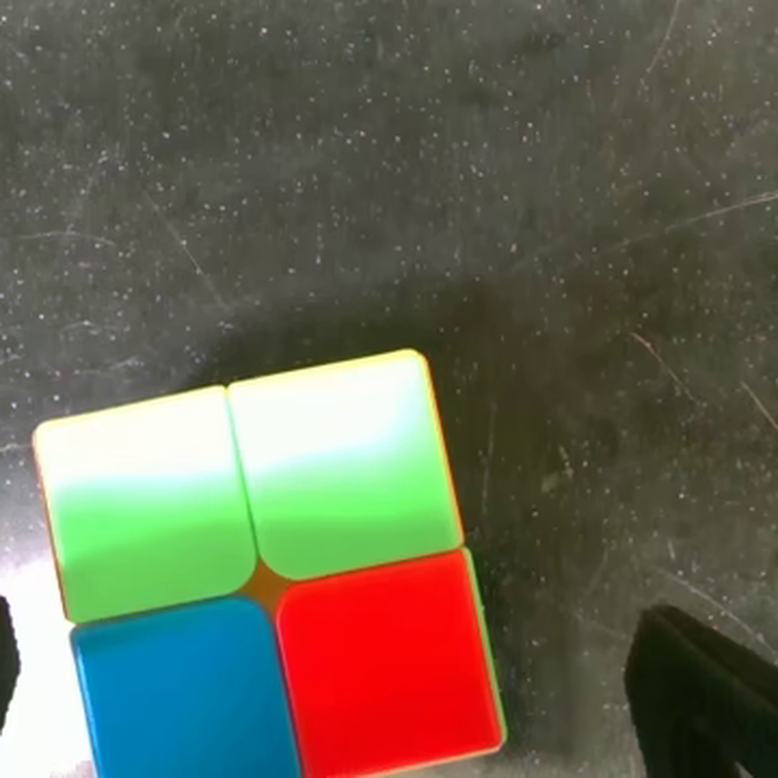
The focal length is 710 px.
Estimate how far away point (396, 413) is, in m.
0.09
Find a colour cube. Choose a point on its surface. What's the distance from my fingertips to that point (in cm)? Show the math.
Where the fingertips would meet: at (324, 613), depth ≈ 9.9 cm
Colour cube: at (266, 573), depth ≈ 8.4 cm
Ahead = object depth - fingertip depth = 8.4 - 9.9 = -1.5 cm
Right of the fingertips ≈ -0.7 cm
Down from the fingertips ≈ -1.0 cm
Straight-line distance = √(ahead² + right² + down²) = √((-1.5)² + (-0.7)² + (-1.0)²) = 1.9 cm
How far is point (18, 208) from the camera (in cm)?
13.7
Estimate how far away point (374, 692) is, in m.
0.08
